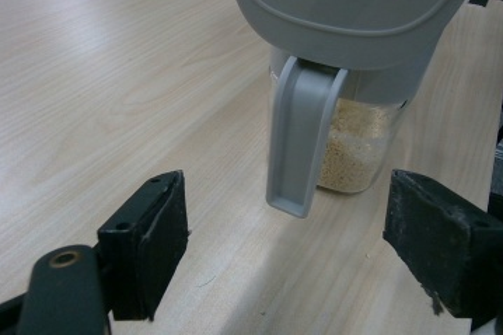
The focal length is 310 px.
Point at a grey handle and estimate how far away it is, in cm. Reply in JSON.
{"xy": [311, 81], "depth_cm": 11.2}
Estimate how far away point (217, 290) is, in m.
0.146
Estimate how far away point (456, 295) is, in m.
0.069
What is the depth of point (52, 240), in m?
0.162
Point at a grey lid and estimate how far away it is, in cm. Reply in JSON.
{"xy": [356, 34], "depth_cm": 9.6}
